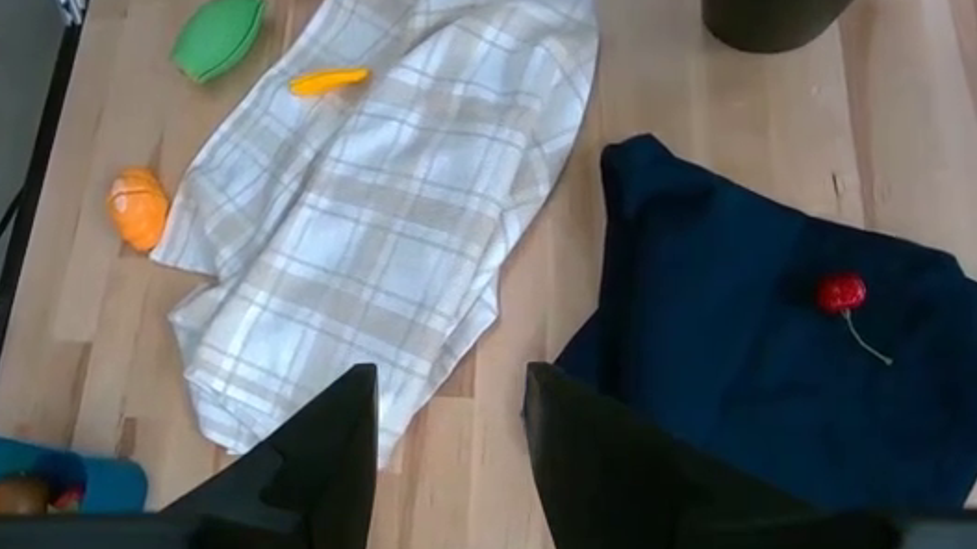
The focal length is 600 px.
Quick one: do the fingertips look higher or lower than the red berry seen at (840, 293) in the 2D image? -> lower
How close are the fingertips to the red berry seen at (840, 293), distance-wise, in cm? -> 30.9 cm
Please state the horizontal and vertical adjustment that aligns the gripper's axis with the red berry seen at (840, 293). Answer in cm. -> 22.4 cm right; 6.2 cm down
